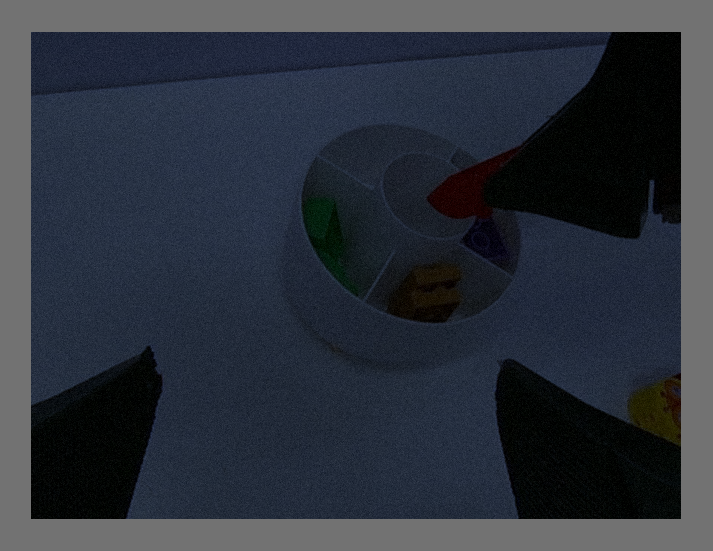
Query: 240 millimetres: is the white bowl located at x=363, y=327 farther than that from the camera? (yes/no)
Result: Yes.
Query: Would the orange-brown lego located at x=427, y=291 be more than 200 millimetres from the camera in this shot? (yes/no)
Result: Yes.
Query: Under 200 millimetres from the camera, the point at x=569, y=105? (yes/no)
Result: No.
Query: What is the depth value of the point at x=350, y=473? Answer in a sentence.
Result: The z-distance from the camera to the point at x=350, y=473 is 379 millimetres.
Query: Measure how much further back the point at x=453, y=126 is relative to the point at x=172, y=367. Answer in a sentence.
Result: From the camera, the point at x=453, y=126 is more distant than the point at x=172, y=367 by 175 millimetres.
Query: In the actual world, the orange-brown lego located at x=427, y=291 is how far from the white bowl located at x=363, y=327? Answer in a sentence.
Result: The real-world distance between the orange-brown lego located at x=427, y=291 and the white bowl located at x=363, y=327 is approximately 46 millimetres.
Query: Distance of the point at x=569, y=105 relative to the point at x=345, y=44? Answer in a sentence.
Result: The segment joining the point at x=345, y=44 and the point at x=569, y=105 has a length of 326 millimetres.
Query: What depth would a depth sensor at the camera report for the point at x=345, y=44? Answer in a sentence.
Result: In camera coordinates, the point at x=345, y=44 has a depth of 530 millimetres.
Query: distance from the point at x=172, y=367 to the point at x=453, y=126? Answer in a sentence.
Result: The distance from the point at x=172, y=367 to the point at x=453, y=126 is 339 millimetres.
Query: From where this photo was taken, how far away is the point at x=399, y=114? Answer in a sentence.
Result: From where the picture was taken, the point at x=399, y=114 is about 541 millimetres away.
